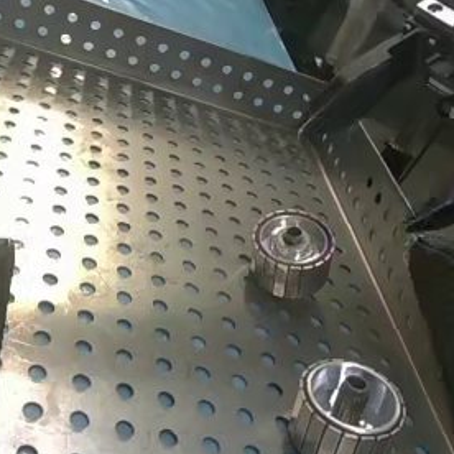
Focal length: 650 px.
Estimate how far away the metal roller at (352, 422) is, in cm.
21.2
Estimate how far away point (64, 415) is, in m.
0.201
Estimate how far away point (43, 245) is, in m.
0.263
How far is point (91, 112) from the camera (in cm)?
36.2
